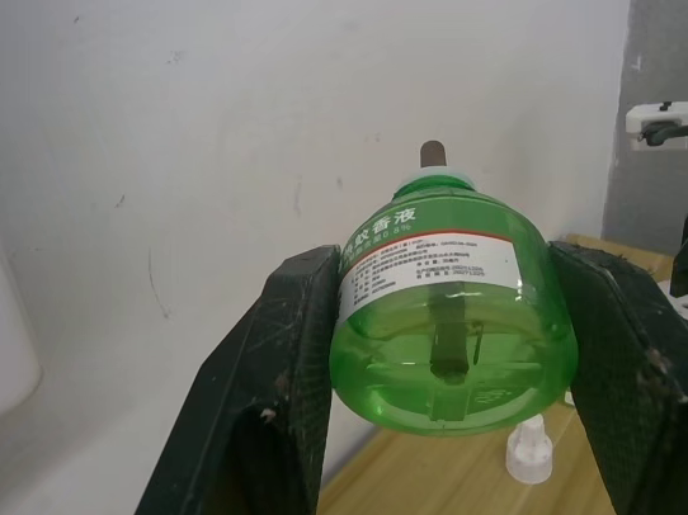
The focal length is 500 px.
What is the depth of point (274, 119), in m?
0.262
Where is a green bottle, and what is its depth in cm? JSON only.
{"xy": [456, 343], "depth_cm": 7.7}
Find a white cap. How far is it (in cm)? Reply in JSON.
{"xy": [528, 458], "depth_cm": 32.2}
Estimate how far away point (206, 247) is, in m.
0.247
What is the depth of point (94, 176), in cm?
19.9
